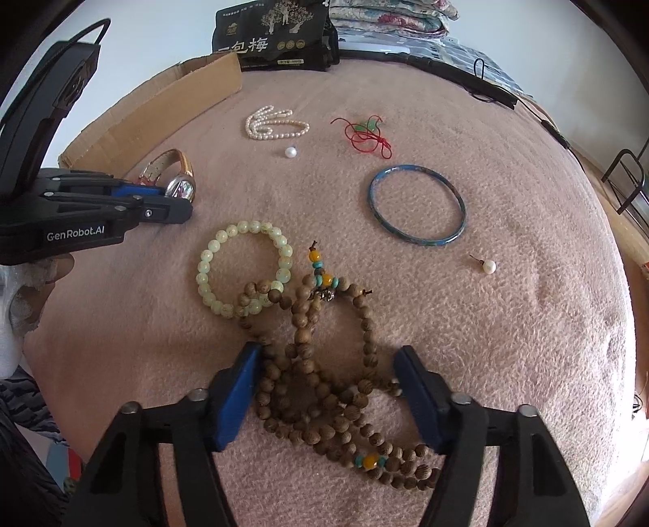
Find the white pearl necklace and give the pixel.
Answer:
[272, 124]

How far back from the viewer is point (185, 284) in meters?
0.135

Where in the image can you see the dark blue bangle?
(418,211)

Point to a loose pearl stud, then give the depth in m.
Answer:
(489, 266), 0.129 m

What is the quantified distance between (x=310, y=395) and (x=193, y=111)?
32.0 cm

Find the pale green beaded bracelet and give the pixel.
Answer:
(243, 270)

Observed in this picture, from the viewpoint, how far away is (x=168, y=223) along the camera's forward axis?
14.4cm

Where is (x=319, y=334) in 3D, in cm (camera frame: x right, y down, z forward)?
(-0.2, 2.6, 12.1)

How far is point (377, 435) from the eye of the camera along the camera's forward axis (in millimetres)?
95

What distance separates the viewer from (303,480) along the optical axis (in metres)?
0.089

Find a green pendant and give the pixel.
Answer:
[365, 132]

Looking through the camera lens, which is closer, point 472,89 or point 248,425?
point 248,425

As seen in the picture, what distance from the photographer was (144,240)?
0.500 ft

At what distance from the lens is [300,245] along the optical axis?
0.143 metres

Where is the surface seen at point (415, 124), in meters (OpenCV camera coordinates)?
(0.091, -0.156, 0.203)

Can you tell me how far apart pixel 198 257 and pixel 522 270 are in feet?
0.700

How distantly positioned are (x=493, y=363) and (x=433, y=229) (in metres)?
0.089

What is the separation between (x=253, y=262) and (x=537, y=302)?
7.22 inches

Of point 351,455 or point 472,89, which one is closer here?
point 351,455

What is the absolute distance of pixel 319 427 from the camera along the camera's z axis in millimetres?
99

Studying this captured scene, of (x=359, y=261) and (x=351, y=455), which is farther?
(x=359, y=261)

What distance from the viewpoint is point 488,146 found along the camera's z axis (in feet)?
0.627
